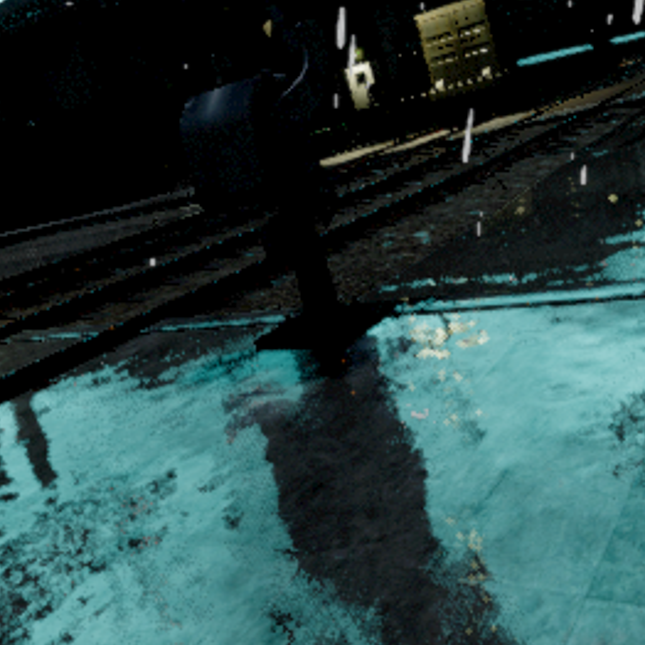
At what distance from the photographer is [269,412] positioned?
4051 millimetres

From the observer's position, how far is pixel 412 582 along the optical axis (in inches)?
96.4

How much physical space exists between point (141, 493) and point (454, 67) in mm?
25902

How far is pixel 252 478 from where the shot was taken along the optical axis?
11.0 ft

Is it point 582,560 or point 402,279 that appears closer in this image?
point 582,560

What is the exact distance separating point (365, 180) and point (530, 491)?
1505 cm

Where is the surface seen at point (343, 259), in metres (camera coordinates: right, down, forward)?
(0.19, -0.70, 8.32)

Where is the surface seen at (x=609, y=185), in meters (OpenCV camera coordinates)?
(3.38, -1.69, 9.65)

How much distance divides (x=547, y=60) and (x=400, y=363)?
93.2ft

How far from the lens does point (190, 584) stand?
2.69 meters

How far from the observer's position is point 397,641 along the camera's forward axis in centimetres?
222

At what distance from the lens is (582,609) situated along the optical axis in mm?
2190

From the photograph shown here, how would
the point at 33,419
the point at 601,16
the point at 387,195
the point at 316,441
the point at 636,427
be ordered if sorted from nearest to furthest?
1. the point at 636,427
2. the point at 316,441
3. the point at 33,419
4. the point at 387,195
5. the point at 601,16

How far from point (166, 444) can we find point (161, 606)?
55.2 inches

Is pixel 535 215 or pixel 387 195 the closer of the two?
pixel 535 215

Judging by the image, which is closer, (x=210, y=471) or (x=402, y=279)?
(x=210, y=471)

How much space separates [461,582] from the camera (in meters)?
2.40

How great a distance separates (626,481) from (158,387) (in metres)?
2.95

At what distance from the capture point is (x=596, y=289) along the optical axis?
466 cm

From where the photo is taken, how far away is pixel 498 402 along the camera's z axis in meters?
3.52

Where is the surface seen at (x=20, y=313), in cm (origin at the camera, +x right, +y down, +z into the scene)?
(-401, -14, 1023)

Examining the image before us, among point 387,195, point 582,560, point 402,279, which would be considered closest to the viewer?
point 582,560

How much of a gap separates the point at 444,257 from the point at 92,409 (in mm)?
4242
